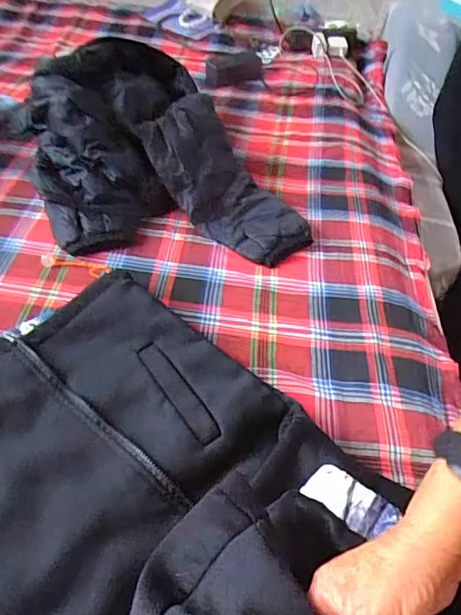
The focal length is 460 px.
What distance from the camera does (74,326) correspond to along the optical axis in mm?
543

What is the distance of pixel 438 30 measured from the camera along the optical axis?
1.08 metres

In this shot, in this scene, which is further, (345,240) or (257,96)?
(257,96)

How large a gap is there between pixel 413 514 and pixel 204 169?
54.5 centimetres

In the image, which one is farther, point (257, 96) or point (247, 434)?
point (257, 96)

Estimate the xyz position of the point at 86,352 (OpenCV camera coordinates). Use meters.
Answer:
(-0.161, 0.050, 0.521)

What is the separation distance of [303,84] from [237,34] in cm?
28.0

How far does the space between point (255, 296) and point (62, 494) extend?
13.22 inches

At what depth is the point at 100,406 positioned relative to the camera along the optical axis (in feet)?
1.57

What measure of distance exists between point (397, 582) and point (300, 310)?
0.37 meters

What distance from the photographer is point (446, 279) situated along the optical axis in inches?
33.20

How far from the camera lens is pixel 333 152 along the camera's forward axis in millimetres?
870

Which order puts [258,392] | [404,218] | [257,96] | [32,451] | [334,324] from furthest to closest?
[257,96] > [404,218] > [334,324] > [258,392] > [32,451]

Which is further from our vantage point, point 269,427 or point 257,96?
point 257,96

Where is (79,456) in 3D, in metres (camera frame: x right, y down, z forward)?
(-0.143, 0.141, 0.439)

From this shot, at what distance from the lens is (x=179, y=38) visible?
3.863 ft

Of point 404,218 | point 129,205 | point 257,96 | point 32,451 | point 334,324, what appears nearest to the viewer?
point 32,451

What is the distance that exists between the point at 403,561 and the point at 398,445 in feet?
0.68

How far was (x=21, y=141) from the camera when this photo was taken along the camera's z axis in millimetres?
783

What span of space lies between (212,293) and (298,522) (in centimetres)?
32.4

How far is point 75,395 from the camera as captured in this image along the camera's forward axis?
1.596 feet

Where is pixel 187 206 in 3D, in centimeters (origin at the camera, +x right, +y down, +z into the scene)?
(-6.5, -15.2, 70.0)

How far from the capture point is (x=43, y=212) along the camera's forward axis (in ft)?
2.25
